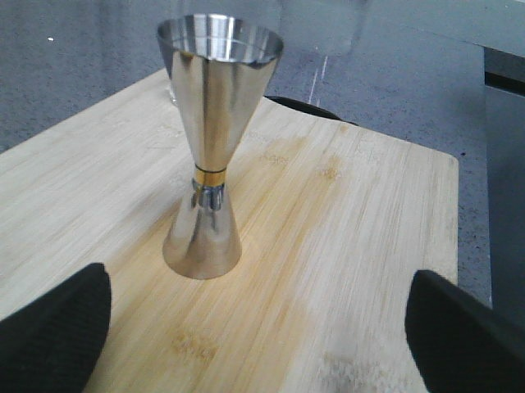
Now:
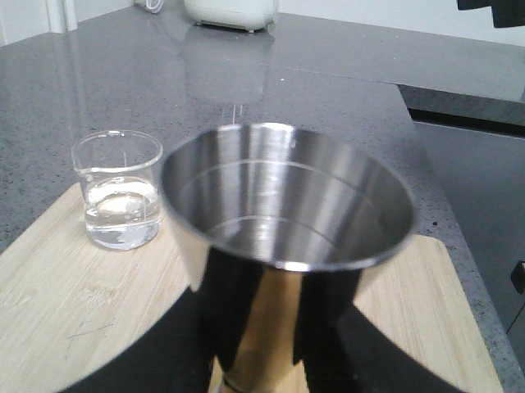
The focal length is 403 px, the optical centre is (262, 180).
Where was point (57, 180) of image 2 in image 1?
[155, 67]
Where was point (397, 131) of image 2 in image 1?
[463, 83]
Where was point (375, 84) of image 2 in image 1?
[460, 43]
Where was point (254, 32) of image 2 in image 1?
out of view
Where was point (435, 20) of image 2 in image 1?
out of view
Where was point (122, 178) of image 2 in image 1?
hidden
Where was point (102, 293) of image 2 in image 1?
[172, 131]
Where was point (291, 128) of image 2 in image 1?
moved
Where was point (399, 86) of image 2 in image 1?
[485, 48]
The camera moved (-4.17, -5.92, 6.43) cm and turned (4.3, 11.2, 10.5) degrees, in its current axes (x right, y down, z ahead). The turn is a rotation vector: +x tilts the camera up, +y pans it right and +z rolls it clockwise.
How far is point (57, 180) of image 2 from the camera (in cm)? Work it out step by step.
In image 1: (155, 67)
Lens distortion: small
With the camera's turn undone = (155, 67) rotated by (-4.3, -11.2, -10.5) degrees = (50, 121)
Parallax in y = 121 - 180 = -59 px
Pixels from centre = 121 - 180 = -59 px
Depth = (focal length · move down - pixels from centre · move ahead) / parallax = (403 · (-5.92) - (-59) · 6.43) / (-59) = (-2385.76 - (-379.37)) / (-59) = -2006.39 / (-59) = 34.0 cm
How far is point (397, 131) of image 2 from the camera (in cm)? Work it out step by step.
In image 1: (463, 83)
Lens distortion: small
With the camera's turn undone = (463, 83) rotated by (-4.3, -11.2, -10.5) degrees = (354, 95)
Parallax in x = 354 - 397 = -43 px
Pixels from centre = 354 - 262 = 92 px
Depth = (focal length · move right - pixels from centre · move ahead) / parallax = (403 · (-4.17) - 92 · 6.43) / (-43) = (-1680.51 - 591.56) / (-43) = -2272.07 / (-43) = 52.8 cm
